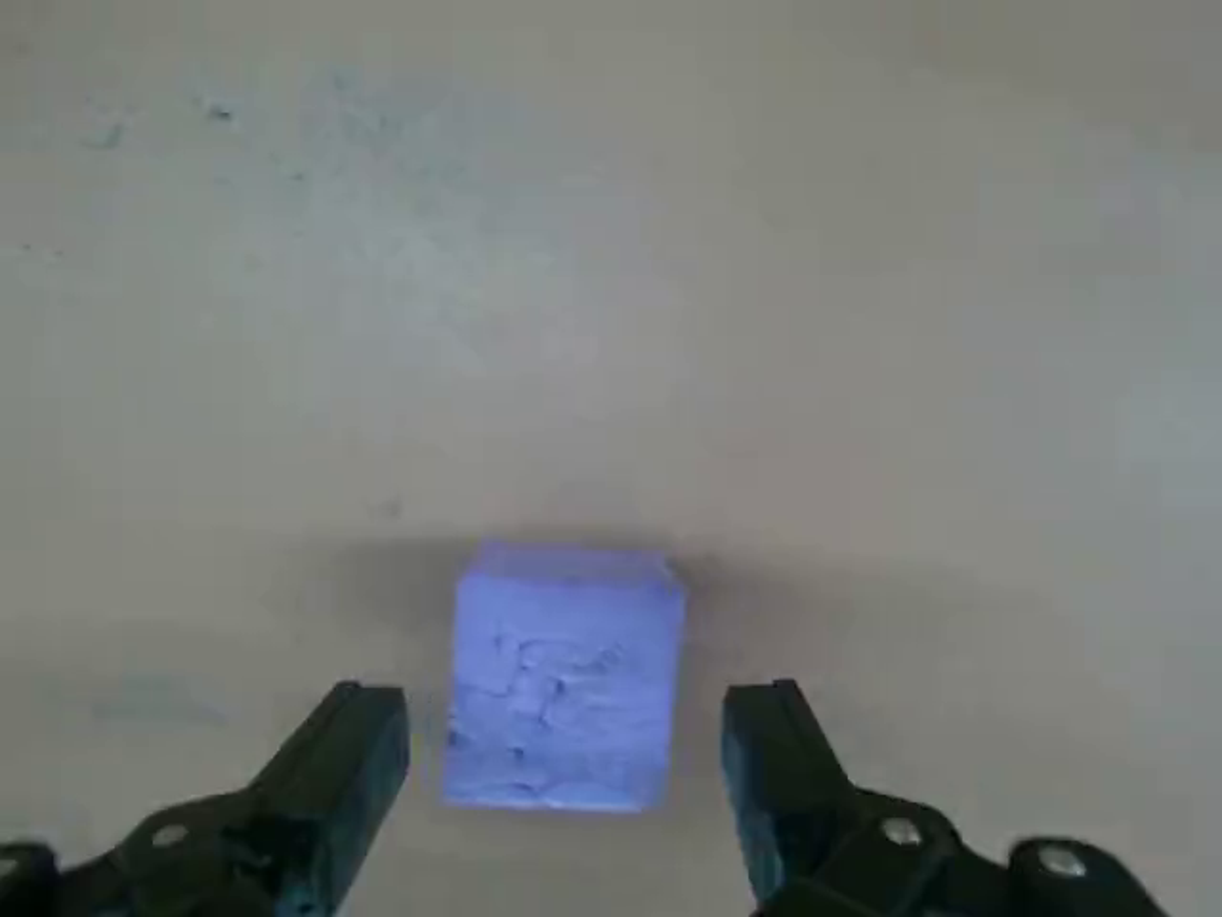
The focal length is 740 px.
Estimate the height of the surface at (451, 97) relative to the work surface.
Its height is 0 cm.
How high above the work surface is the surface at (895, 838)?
It's 16 cm up.
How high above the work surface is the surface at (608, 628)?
Its height is 7 cm.
